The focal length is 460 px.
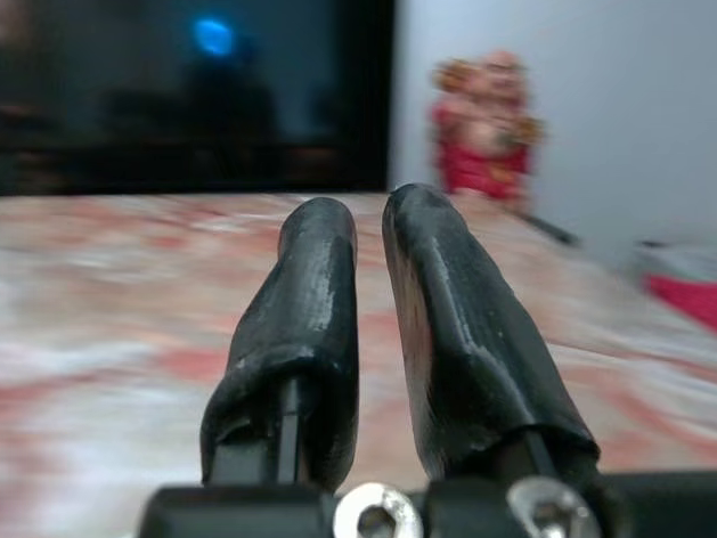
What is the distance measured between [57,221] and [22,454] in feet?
2.166

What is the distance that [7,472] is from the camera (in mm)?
237

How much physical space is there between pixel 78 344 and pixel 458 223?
0.360 m

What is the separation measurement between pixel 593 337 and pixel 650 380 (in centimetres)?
6.3

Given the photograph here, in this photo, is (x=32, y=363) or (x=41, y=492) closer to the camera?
(x=41, y=492)

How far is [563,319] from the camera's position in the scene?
433 millimetres

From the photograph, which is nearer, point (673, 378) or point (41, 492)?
point (41, 492)

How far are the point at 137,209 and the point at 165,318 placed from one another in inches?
20.29

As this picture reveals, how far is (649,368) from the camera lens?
1.183 ft

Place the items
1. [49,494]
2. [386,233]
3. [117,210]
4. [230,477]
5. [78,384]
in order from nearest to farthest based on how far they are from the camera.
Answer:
[230,477]
[386,233]
[49,494]
[78,384]
[117,210]

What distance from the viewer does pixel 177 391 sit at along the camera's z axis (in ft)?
1.000

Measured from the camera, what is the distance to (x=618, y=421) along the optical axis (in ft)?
0.980

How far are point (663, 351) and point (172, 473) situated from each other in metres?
0.387

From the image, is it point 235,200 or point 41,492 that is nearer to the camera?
point 41,492

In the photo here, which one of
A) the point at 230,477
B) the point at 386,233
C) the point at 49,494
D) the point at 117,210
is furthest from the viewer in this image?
the point at 117,210

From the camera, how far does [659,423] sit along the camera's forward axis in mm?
300

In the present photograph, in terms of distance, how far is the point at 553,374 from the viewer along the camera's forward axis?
0.077 metres

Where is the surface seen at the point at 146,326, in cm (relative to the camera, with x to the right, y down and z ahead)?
(-17.8, 4.8, 38.5)

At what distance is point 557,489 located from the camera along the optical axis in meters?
0.060

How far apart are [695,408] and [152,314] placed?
0.429 m

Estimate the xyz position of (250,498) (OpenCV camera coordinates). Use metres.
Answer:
(-0.013, 0.028, 0.056)

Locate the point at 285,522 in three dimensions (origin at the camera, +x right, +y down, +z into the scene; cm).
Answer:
(-0.9, 3.0, 5.5)

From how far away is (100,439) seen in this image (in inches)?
10.29
